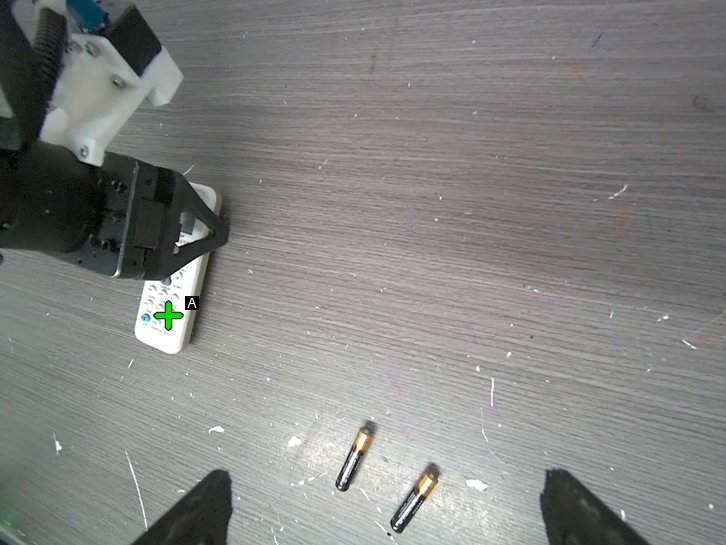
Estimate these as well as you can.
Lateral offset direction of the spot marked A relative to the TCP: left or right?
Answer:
left
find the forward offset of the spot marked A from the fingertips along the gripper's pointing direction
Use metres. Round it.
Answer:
roughly 0.19 metres
